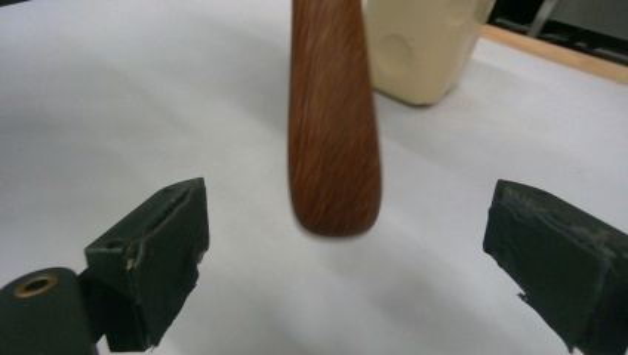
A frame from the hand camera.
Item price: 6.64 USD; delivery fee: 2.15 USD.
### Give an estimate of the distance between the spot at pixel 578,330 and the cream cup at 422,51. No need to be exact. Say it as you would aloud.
Two hundred sixteen millimetres

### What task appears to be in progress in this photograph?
The gripper appears to be approaching the long brown object in order to grasp it.

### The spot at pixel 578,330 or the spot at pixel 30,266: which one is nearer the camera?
The spot at pixel 578,330

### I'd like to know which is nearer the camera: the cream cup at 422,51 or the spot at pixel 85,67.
The cream cup at 422,51

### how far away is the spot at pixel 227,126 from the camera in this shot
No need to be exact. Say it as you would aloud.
Two hundred fifty-four millimetres

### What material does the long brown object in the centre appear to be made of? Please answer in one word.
Wood

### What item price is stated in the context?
The stated item price is 6.64 USD.

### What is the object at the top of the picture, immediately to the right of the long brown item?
A cream-coloured container

